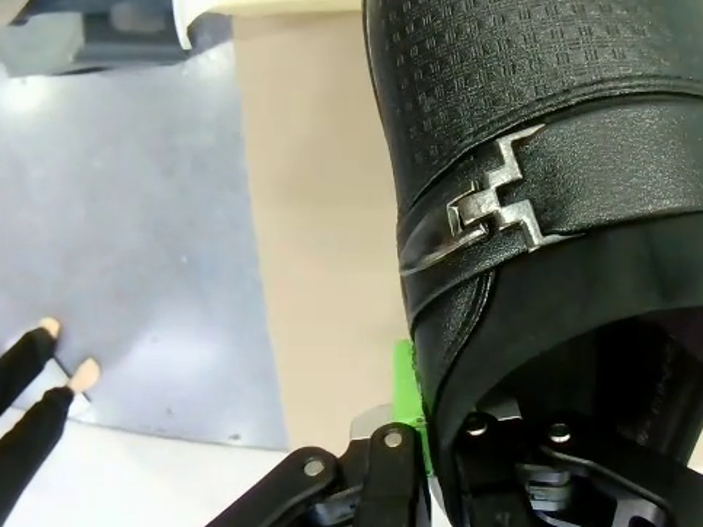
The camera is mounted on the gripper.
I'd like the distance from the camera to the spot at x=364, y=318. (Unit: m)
It's roughly 0.431 meters from the lens.
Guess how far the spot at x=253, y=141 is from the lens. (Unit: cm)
Roughly 38.3 centimeters.
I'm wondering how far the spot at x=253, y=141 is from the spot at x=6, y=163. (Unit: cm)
Roughly 149.3 centimeters in a straight line.
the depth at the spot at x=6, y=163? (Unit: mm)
Depth: 1426 millimeters.
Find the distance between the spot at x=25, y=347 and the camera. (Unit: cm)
Looks like 155.8 centimeters.
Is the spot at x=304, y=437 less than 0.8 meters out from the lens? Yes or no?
yes
